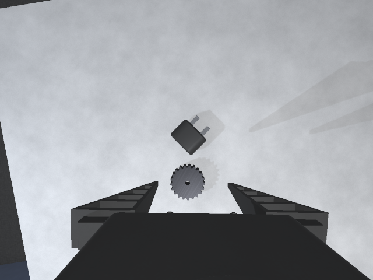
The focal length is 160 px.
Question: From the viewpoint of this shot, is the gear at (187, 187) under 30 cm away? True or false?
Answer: true

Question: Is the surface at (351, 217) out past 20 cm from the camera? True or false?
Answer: true

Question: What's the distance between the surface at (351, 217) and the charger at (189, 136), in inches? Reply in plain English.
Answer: A straight line from the surface at (351, 217) to the charger at (189, 136) would be 11.4 in long.

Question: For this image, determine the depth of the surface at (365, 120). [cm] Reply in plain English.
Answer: Relative to the camera, the surface at (365, 120) sits at a depth of 24.3 cm.

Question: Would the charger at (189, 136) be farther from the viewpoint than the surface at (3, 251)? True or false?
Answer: false

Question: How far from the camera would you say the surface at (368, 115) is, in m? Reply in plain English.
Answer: From the lens, the surface at (368, 115) is about 0.243 m away.

